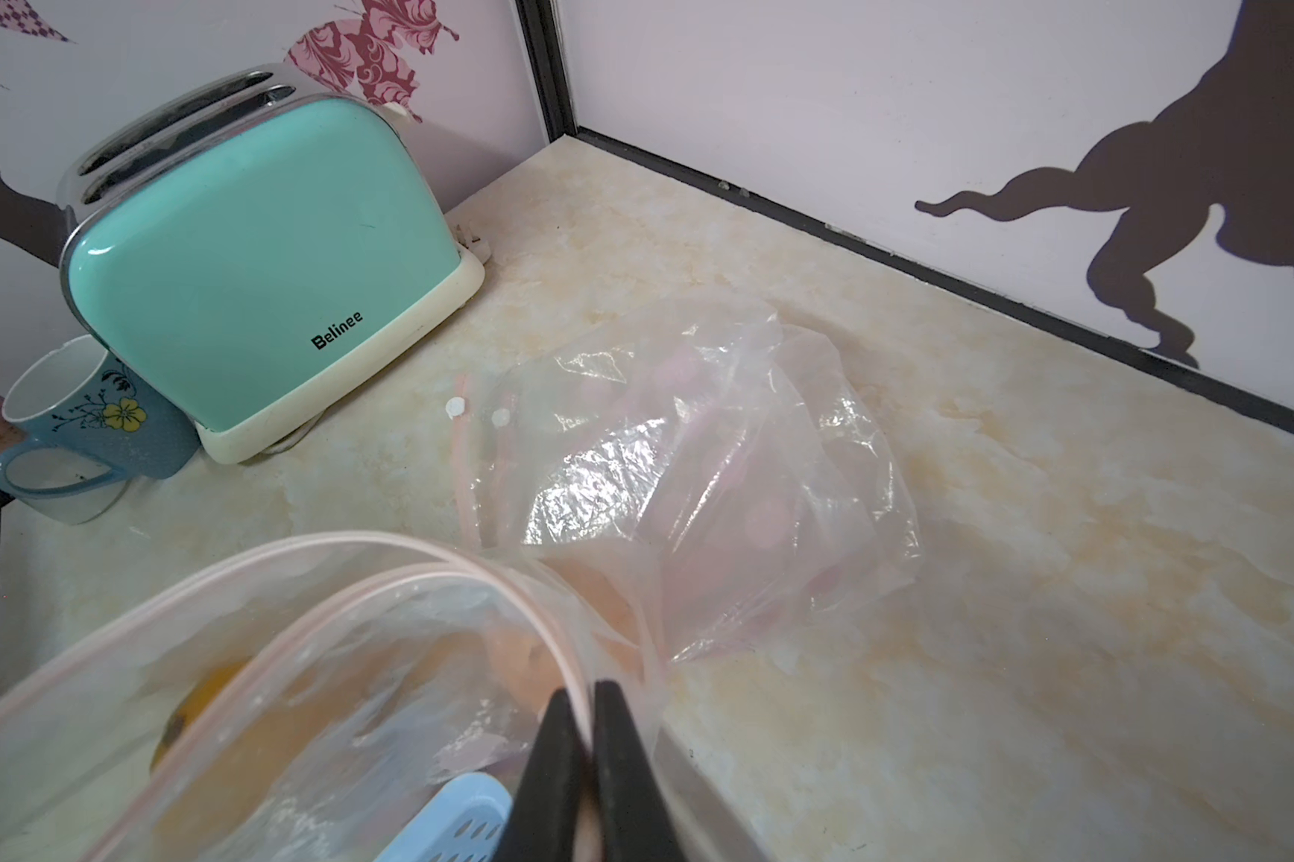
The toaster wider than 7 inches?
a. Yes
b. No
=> a. Yes
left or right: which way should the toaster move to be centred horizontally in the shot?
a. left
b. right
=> b. right
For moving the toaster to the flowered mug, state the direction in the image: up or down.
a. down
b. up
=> a. down
